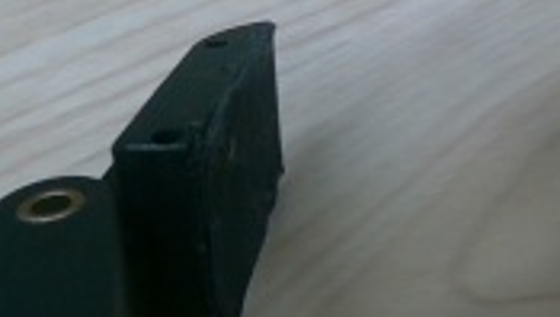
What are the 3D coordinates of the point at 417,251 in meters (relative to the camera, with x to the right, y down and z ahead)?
(0.022, 0.014, 0.108)

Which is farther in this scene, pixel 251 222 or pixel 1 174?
pixel 1 174

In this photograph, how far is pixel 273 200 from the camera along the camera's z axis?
10.5cm

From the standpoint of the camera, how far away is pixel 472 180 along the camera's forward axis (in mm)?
109

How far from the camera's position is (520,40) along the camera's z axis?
11.4 cm

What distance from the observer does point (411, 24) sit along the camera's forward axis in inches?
4.66

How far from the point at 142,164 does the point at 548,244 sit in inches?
2.55

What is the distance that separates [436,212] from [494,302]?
0.02m

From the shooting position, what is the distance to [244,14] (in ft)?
0.41

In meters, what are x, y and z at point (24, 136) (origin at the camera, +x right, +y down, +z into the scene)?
(-0.042, -0.004, 0.125)

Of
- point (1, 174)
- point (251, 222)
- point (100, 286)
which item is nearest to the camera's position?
point (100, 286)

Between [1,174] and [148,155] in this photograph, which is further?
[1,174]

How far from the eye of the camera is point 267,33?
96 millimetres

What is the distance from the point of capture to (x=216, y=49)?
0.09 meters

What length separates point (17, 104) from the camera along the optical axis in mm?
127

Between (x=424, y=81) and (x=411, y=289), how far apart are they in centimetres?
3.4

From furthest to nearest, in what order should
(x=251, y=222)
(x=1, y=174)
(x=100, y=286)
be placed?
(x=1, y=174)
(x=251, y=222)
(x=100, y=286)

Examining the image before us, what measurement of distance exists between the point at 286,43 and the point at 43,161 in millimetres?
44

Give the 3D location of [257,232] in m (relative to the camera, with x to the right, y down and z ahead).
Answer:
(-0.002, 0.009, 0.092)

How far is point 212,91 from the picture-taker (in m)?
0.08

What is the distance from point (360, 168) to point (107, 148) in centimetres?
4.2
